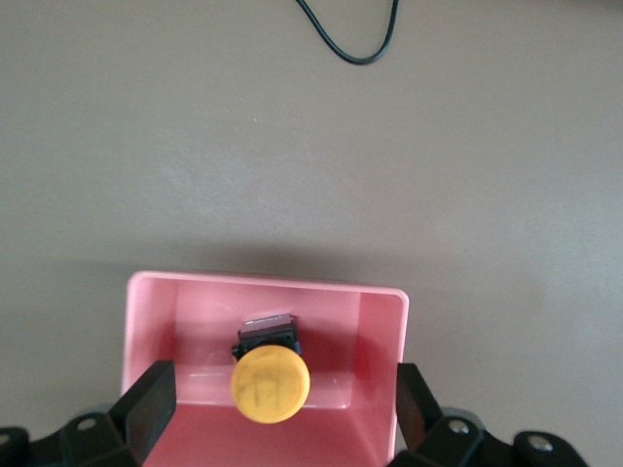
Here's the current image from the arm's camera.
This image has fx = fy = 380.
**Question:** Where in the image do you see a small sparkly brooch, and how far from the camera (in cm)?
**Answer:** Not visible

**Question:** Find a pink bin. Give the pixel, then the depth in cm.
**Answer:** (263, 282), 19.7 cm

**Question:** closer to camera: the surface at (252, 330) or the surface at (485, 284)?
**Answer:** surface at (252, 330)

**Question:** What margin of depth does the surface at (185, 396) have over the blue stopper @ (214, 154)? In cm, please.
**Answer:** Not in the image

